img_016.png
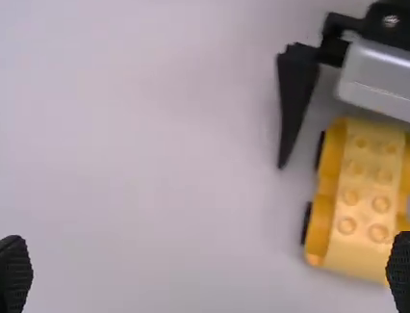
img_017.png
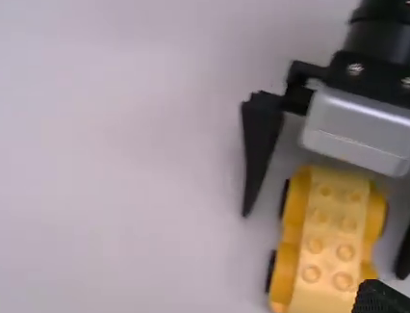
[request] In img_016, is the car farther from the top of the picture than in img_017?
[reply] no
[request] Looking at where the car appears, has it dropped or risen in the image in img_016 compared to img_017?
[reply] risen
